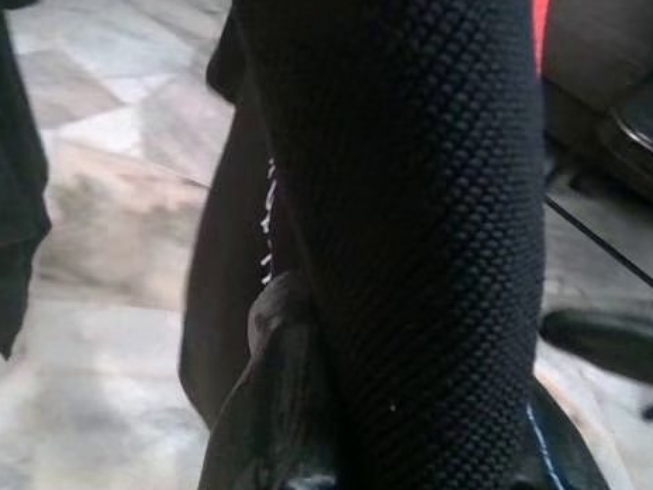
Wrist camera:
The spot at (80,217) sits 1.02m from the camera.
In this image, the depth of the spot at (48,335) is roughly 0.88m.
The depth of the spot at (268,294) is 0.09m.
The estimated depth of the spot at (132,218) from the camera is 1.04m.
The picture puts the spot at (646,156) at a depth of 0.96m.
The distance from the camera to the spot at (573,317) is 0.21m.
